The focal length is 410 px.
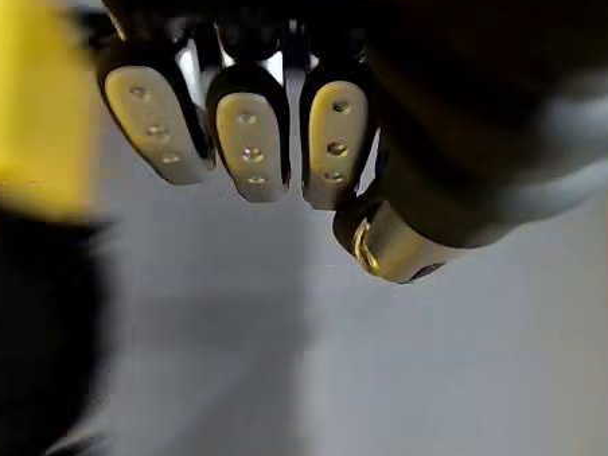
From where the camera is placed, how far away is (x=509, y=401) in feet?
2.646

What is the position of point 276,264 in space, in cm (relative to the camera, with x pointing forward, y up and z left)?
(70.6, -6.4, 4.8)

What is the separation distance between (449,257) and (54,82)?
0.325m

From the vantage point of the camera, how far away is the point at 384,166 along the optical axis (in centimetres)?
8.3

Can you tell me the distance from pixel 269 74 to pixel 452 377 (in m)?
0.816

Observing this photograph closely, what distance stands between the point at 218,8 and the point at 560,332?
1.039m

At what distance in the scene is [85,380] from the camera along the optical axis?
153 mm

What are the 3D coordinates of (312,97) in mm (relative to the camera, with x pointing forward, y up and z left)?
(86, 27, -2)

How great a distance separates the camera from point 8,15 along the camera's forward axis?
0.789ft

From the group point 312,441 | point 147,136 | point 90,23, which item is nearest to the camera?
point 147,136

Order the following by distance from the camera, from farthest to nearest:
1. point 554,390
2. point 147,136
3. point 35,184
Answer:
point 554,390, point 35,184, point 147,136

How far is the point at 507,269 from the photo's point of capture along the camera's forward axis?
2.849 ft

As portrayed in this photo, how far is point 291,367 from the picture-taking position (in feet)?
2.226

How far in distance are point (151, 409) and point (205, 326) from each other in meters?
0.142

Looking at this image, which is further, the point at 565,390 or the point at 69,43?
the point at 565,390

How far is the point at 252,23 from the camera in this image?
7.6cm

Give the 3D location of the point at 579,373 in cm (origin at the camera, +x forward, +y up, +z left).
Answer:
(88.0, -32.7, -62.0)

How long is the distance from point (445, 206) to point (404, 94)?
2.3 centimetres

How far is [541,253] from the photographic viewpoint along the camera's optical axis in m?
0.907

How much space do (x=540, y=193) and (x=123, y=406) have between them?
657mm

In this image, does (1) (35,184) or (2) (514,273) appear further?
(2) (514,273)

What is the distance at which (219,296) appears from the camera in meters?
0.663

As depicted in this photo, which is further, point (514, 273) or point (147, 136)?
point (514, 273)
